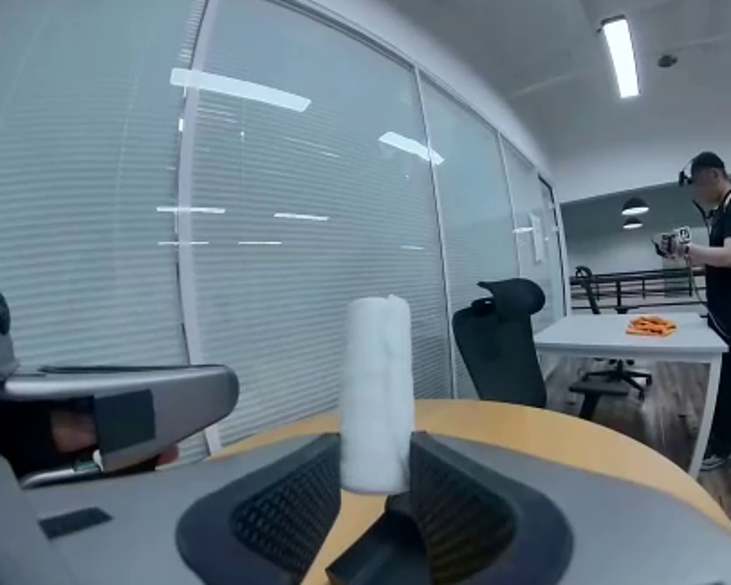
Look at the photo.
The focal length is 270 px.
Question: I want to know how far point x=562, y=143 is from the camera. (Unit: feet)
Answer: About 10.8 feet from the camera.

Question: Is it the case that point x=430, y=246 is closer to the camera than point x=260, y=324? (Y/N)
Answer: N

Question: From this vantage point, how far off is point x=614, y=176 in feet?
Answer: That's 9.6 feet.

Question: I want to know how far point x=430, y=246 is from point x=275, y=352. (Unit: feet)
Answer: approx 2.8 feet

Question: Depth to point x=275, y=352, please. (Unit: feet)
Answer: Looks like 2.5 feet.

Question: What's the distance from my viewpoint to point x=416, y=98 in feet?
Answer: Its depth is about 4.4 feet.

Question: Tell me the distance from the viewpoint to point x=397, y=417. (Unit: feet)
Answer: 0.4 feet, roughly.

